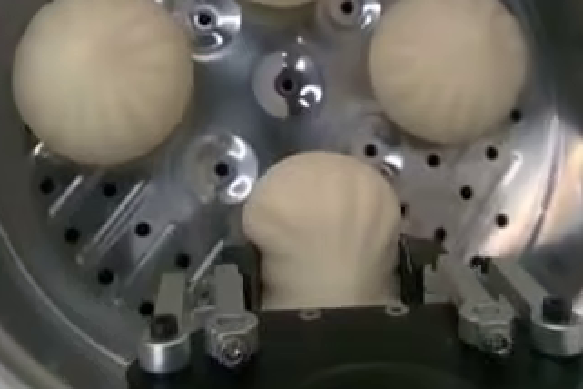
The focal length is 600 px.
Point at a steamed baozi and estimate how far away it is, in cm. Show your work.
Position in the image: (104, 48)
Endpoints: (13, 76), (191, 76)
Size in the image = 191 - 13 = 178 px
True size: about 7.2 cm
Distance from the camera = focal length * true size / size in the image = 600 * 7.2 / 178 = 24.3 cm
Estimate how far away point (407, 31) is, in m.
0.263
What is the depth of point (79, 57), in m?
0.233
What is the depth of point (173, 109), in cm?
25.4
